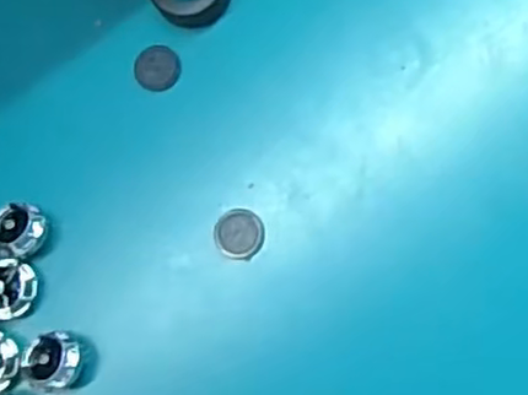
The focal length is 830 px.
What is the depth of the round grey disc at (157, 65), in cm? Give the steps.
Edge pixels: (133, 68), (181, 68)
True size ~ 2.3 cm
Size in the image = 181 - 133 = 48 px
Depth = focal length * true size / size in the image = 830 * 2.3 / 48 = 39.8 cm
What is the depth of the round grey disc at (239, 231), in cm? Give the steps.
Edge pixels: (212, 234), (265, 234)
True size ~ 2.4 cm
Size in the image = 265 - 212 = 53 px
Depth = focal length * true size / size in the image = 830 * 2.4 / 53 = 37.6 cm
